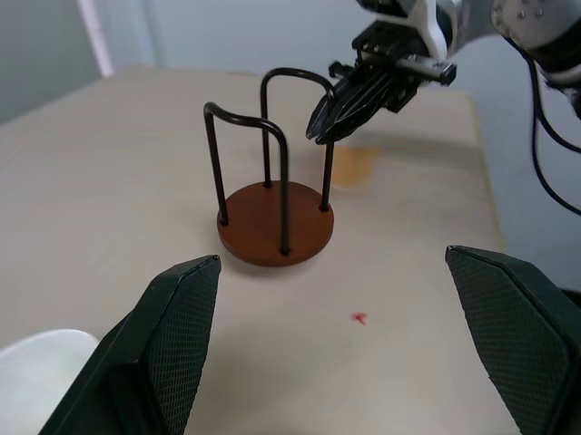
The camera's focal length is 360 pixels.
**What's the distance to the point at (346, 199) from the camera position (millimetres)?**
403 millimetres

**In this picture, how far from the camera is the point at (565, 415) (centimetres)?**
6.1 centimetres

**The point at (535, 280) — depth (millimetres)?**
73 millimetres

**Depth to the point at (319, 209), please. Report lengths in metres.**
0.335 metres

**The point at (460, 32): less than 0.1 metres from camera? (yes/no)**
no

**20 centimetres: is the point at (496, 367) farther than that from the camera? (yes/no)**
no

